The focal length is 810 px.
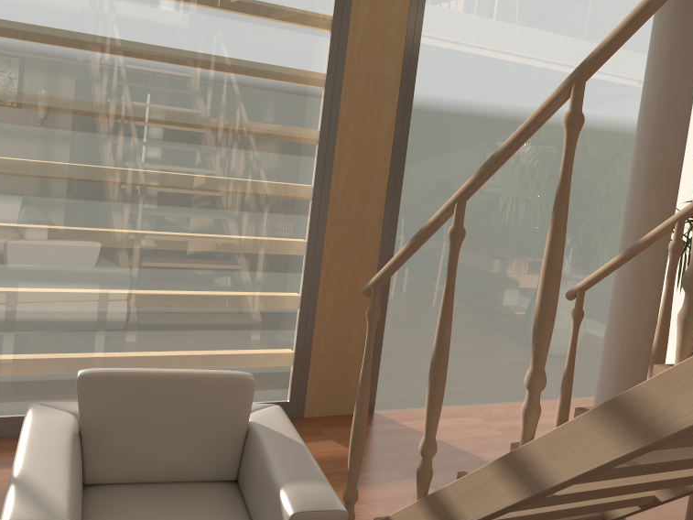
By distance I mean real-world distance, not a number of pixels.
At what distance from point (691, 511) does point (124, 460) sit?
6.96 feet

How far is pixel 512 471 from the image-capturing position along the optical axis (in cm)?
203

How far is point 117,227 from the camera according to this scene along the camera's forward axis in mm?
3998

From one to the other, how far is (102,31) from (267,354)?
6.11 feet

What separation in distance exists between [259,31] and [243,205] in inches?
35.3

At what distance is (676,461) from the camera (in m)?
2.15

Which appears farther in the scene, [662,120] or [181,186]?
[181,186]

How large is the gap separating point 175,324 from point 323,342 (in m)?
0.86

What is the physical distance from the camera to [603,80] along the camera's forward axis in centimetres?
523

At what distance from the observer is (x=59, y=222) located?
3.87 m

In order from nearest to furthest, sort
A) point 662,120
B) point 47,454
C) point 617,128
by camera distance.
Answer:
1. point 47,454
2. point 662,120
3. point 617,128

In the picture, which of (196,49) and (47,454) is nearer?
(47,454)

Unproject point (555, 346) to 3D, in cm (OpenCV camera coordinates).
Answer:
(141, 59, 546)

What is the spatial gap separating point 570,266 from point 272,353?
2.16 meters

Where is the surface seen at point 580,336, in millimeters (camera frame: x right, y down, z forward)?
(1617, 527, 5550)

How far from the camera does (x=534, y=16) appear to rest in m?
4.89

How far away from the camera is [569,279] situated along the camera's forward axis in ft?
17.8

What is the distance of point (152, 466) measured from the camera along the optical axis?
8.87 feet

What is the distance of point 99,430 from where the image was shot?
2.65m

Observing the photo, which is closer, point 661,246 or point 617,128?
point 661,246

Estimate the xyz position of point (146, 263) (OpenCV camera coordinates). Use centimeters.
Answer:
(-99, 1, 410)

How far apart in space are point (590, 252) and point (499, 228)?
0.82m

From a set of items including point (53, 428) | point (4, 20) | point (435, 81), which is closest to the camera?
point (53, 428)
